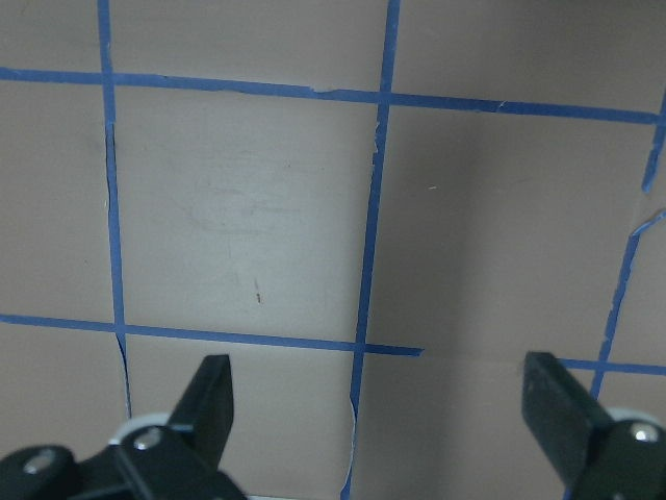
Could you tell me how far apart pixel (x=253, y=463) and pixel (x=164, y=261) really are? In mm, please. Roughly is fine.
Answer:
Approximately 237 mm.
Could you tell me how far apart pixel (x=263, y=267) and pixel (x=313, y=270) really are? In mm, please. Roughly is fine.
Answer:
It's about 47 mm.
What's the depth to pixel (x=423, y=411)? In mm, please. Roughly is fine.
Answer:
Looks like 498 mm.
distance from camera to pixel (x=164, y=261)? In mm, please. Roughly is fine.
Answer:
It's 460 mm away.
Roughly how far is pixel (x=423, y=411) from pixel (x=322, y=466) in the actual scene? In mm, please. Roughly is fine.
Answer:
About 125 mm apart.
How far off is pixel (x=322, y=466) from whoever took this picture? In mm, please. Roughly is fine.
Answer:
Approximately 520 mm.
